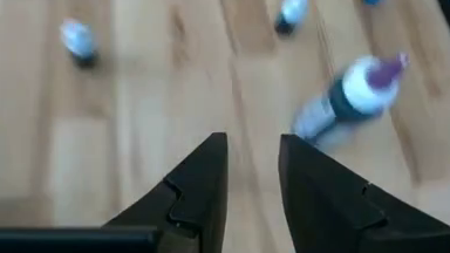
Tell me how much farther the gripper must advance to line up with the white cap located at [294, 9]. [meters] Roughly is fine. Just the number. 0.22
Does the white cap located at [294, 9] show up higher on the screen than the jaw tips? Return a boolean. true
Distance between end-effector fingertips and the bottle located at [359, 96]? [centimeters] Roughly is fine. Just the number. 13
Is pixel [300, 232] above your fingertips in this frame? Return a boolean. false
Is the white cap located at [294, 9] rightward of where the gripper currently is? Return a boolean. true
